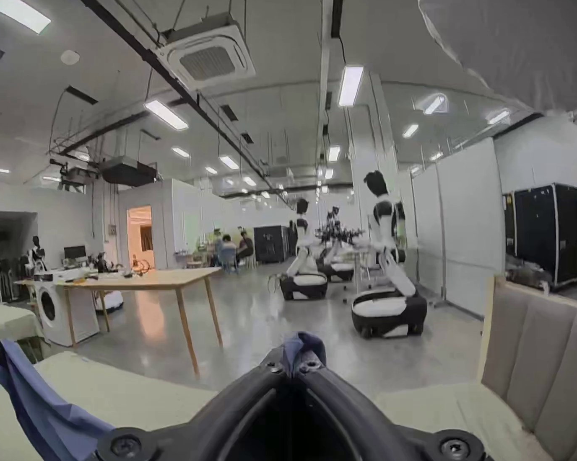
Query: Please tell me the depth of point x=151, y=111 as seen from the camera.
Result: In camera coordinates, point x=151, y=111 has a depth of 3.437m.
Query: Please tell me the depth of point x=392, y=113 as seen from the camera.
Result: In camera coordinates, point x=392, y=113 has a depth of 6.611m.
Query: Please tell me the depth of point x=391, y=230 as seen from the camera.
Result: In camera coordinates, point x=391, y=230 has a depth of 1.882m.
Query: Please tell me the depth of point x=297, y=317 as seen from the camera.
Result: In camera coordinates, point x=297, y=317 has a depth of 2.790m.
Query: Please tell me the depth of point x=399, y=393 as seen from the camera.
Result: In camera coordinates, point x=399, y=393 has a depth of 0.583m.
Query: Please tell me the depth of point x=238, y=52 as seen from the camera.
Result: In camera coordinates, point x=238, y=52 has a depth of 2.362m.
